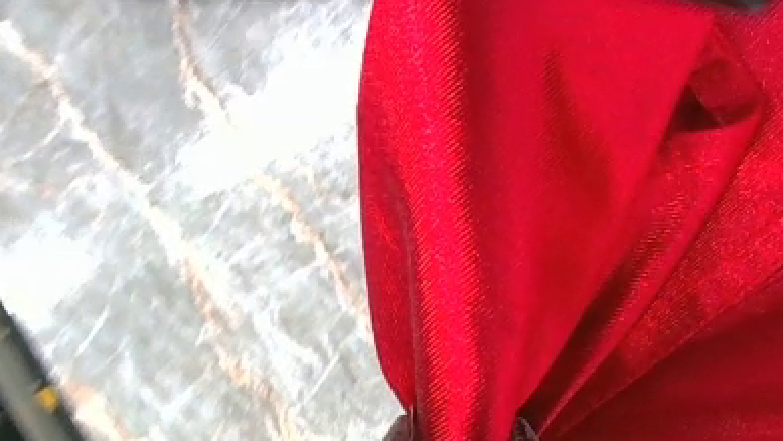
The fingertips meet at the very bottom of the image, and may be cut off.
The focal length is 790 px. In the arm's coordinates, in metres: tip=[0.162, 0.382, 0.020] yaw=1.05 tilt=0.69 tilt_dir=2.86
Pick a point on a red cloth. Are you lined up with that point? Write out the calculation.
Red cloth: pixel (781, 264)
Spot straight below the gripper: (465, 438)
Error right in the image ≈ 0.055 m
Error up in the image ≈ 0.033 m
Image right, in the arm's axes = (cos(yaw), sin(yaw)) = (cos(1.05), sin(1.05)) = (0.498, 0.867)
Image up, in the arm's axes = (-sin(yaw), cos(yaw)) = (-0.867, 0.498)
Move = error right × image right + error up × image up = 0.055 × (0.498, 0.867) + 0.033 × (-0.867, 0.498) = (-0.001, 0.064) m
Target = tip + move = (0.162, 0.382) + (-0.001, 0.064) = (0.161, 0.446) m
Distance to move = √((-0.001)² + 0.064²) = 0.064 m
Lined up (within 0.02 m)? 0.064 ≥ 0.02, so no
